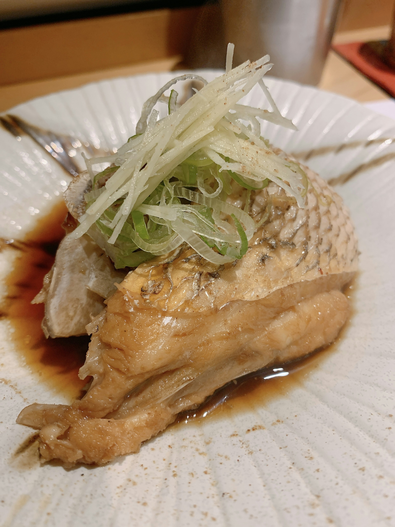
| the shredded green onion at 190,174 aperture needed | 6.8 centimeters |
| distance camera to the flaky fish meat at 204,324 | 14.1 centimeters |
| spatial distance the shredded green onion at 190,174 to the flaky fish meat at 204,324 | 4.7 centimeters |
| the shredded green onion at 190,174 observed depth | 14.5 centimeters |
